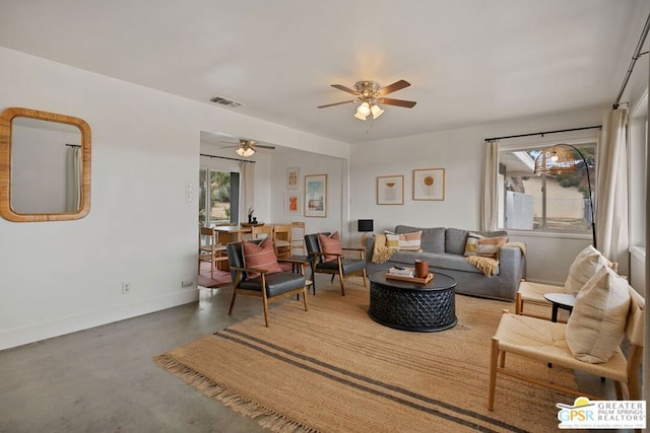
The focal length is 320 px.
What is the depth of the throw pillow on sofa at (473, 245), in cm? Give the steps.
Edges: (474, 232), (468, 256)
Actual span ≈ 38.5 cm
Apparent span = sqrt((474 - 468)^2 + (256 - 232)^2) = 25 px
Distance = focal length * actual span / apparent span = 320 * 38.5 / 25 = 492.8 cm
